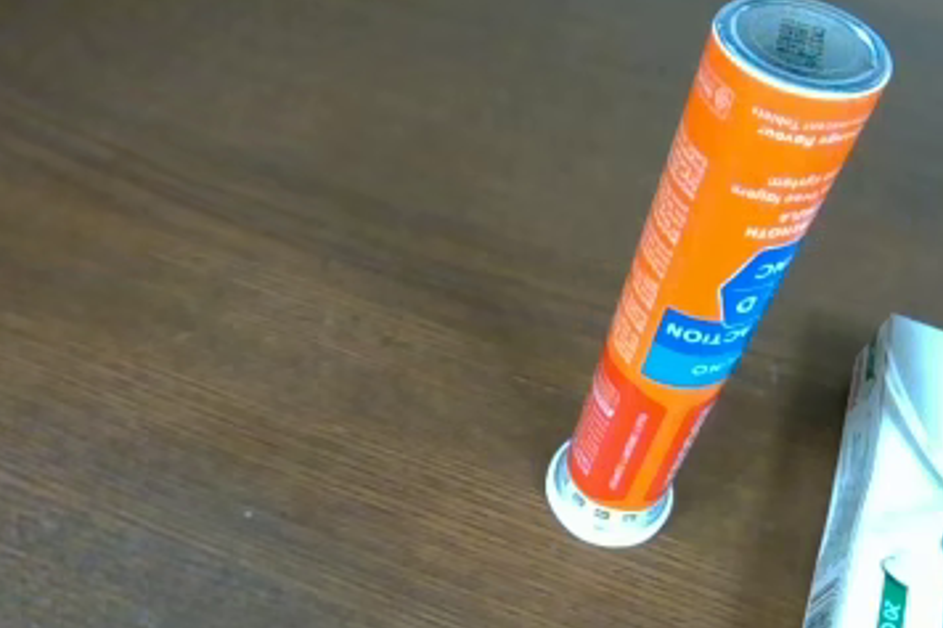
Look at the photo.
- Say the orange cylindrical tube is blown leftward. Does it drift toward the middle or the edge of the image?
- The middle
- For the longest reach from an image edge to the orange cylindrical tube, should the arm enter from the right or left edge?
- Left
